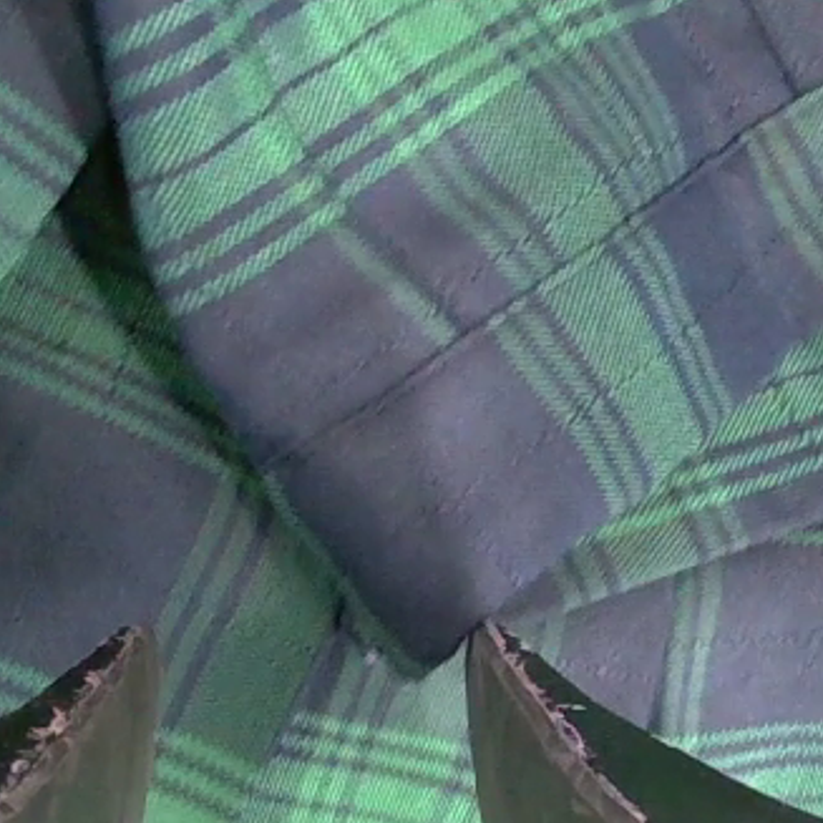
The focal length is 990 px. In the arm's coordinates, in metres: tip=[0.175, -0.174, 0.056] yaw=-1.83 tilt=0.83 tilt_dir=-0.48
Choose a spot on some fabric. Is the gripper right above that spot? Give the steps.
Fabric: pixel (305, 298)
Where the gripper would land: (289, 632)
Error right in the picture ~ -0.001 m
Error up in the picture ~ 0.053 m
Picture right, in the arm's axes = (cos(yaw), sin(yaw)) = (cos(-1.83), sin(-1.83)) = (-0.256, -0.967)
Picture up, in the arm's axes = (-sin(yaw), cos(yaw)) = (0.967, -0.256)
Move = error right * picture right + error up * picture up = -0.001 * (-0.256, -0.967) + 0.053 * (0.967, -0.256) = (0.052, -0.013) m
Goal = tip + move = (0.175, -0.174) + (0.052, -0.013) = (0.227, -0.187) m
Distance to move = sqrt(0.052**2 + (-0.013)**2) = 0.054 m
Lined up (within 0.02 m)? 0.054 >= 0.02, so no
